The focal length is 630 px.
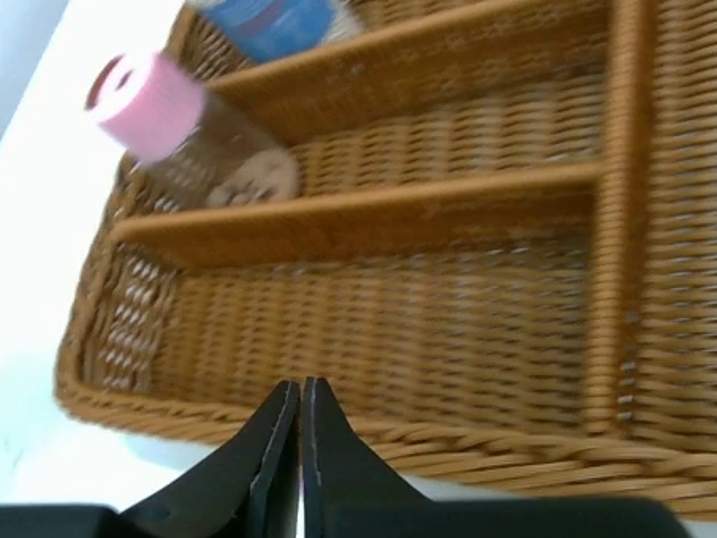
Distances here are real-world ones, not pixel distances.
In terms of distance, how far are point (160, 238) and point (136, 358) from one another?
0.070m

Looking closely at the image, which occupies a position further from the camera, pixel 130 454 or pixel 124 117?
pixel 130 454

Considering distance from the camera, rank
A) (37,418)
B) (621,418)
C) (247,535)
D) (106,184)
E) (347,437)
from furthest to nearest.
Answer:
(106,184)
(37,418)
(621,418)
(347,437)
(247,535)

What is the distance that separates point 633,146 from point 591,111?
7.6 centimetres

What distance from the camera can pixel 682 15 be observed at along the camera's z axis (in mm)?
267

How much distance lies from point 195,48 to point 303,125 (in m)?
0.102

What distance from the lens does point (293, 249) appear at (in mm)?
309

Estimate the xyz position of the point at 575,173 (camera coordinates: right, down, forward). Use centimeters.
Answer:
(7.1, -3.1, 21.1)

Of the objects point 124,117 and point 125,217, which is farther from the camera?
point 125,217

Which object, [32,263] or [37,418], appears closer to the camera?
[37,418]

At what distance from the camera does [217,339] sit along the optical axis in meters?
0.333

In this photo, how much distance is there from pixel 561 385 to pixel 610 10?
0.145 metres

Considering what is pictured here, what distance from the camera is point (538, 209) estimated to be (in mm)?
232

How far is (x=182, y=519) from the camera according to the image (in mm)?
67

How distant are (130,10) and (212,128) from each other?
380 mm

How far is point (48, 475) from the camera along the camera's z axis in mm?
379

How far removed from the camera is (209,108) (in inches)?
12.01

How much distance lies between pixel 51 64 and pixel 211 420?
57.4 centimetres

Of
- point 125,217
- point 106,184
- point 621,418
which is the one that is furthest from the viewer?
point 106,184

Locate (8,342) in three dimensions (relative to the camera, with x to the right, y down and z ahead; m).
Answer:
(-0.279, 0.058, 0.475)

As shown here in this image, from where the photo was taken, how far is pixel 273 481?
0.085m

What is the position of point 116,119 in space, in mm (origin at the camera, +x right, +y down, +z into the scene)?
(-109, -67, 277)

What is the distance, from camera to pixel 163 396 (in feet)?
1.097
